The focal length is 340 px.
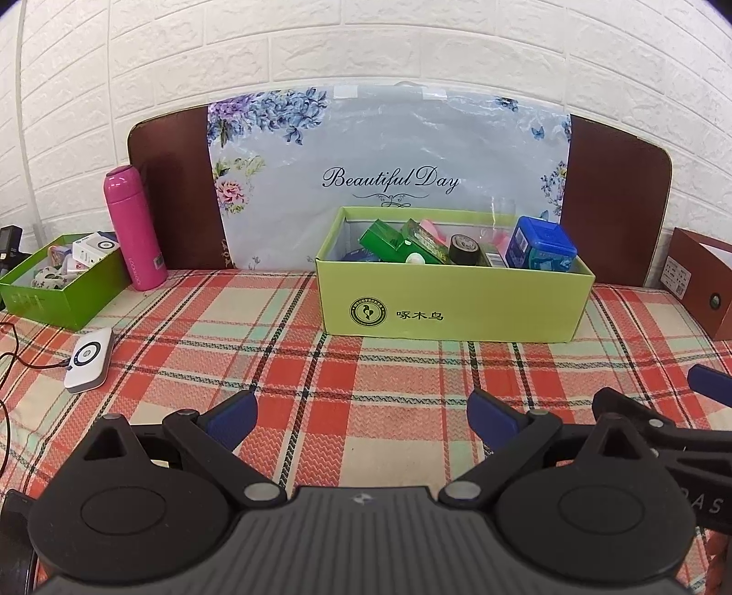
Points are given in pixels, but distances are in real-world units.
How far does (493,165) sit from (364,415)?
337 millimetres

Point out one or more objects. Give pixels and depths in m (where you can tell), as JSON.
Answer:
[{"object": "flowered sheet", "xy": [389, 179], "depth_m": 0.410}, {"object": "checked tablecloth", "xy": [366, 380], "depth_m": 0.308}, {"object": "light green box", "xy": [452, 301], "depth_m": 0.317}, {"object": "brown board", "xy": [169, 192], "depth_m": 0.445}, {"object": "dark green box", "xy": [63, 284]}, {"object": "pink bottle", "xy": [133, 228], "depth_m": 0.413}]

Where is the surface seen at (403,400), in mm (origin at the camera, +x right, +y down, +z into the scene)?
(37, 79, 287)

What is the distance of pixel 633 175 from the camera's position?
1.149ft

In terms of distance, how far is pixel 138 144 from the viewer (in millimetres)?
405

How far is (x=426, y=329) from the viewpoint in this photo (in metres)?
0.340

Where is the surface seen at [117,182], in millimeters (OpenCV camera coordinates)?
(-345, -181, 366)

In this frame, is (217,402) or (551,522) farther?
(217,402)

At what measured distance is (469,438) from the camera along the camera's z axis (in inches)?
9.88

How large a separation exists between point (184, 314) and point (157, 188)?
8.82 inches

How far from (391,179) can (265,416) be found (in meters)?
0.315

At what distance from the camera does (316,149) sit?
395 mm

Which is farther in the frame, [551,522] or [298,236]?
[298,236]

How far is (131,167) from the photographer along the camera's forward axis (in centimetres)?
38.1

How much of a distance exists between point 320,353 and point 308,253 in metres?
0.196

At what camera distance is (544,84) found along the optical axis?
1.080ft

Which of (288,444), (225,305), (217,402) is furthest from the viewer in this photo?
(225,305)

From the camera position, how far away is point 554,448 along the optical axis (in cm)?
7.9
